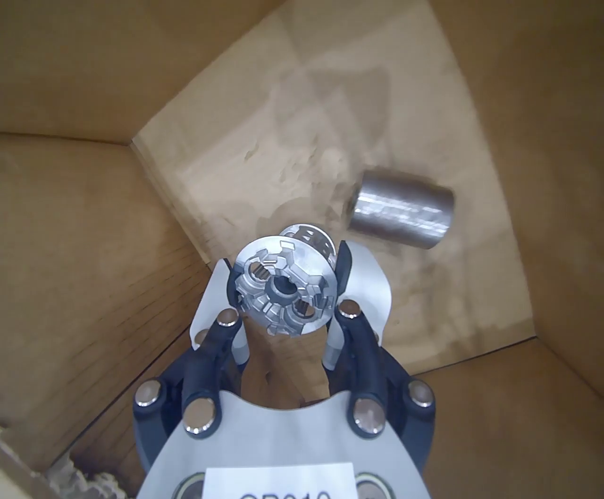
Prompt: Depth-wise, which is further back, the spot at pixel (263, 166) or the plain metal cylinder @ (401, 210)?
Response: spot at pixel (263, 166)

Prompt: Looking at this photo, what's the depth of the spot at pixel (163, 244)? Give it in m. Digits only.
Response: 0.170

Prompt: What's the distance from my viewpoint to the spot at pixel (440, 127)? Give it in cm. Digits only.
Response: 13.4

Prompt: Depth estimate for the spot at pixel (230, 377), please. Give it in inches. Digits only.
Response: 3.1

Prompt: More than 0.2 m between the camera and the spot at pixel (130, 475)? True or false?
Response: false

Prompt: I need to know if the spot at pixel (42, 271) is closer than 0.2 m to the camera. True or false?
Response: true

